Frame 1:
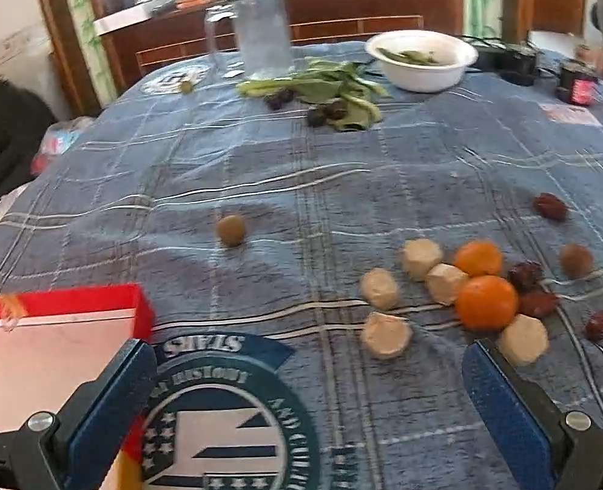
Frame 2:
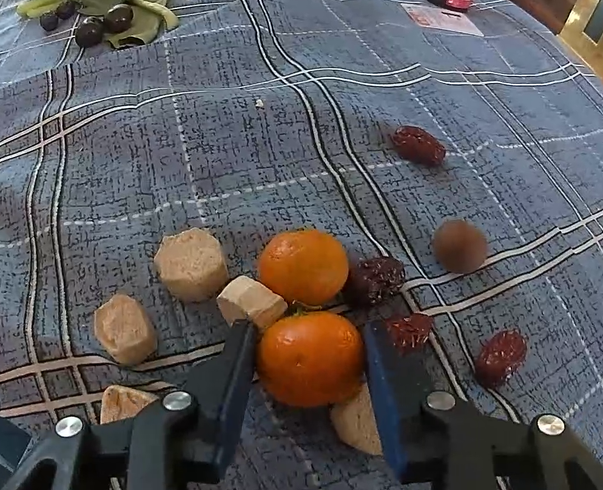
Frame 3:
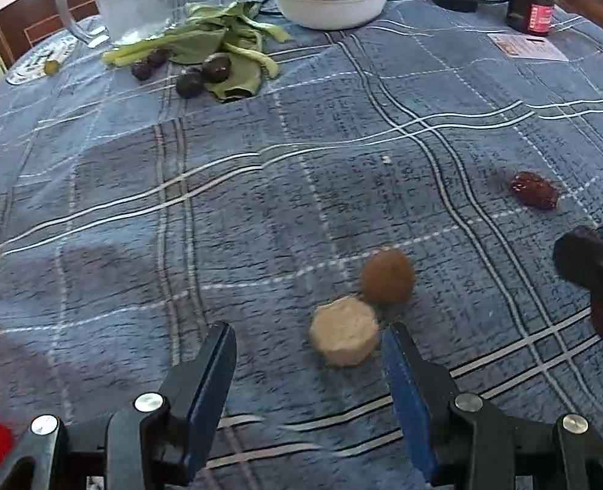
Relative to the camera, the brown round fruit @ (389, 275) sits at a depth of 149 millimeters.
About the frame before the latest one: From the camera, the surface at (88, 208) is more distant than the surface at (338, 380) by 51 millimeters.
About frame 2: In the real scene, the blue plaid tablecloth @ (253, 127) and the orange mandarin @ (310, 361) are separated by 131 millimeters, point to point.
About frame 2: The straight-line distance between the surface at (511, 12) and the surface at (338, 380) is 492 millimeters.
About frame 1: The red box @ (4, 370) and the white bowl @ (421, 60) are 557 millimeters apart.
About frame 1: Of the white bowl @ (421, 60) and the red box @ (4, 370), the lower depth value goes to the red box.
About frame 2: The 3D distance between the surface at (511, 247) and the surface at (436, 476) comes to 147 millimeters.
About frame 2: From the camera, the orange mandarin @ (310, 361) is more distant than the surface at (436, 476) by 43 millimeters.
